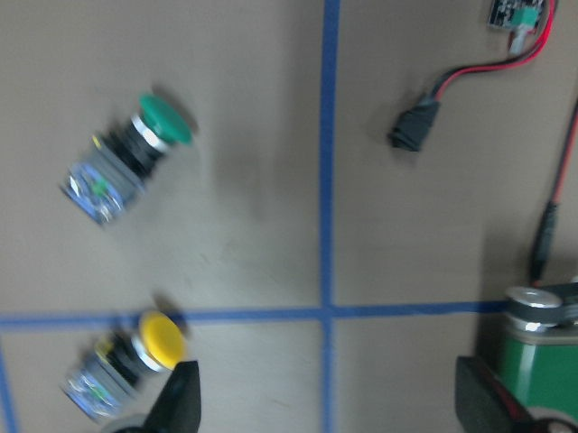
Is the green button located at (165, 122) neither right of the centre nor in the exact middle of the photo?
yes

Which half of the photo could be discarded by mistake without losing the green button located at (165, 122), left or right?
right

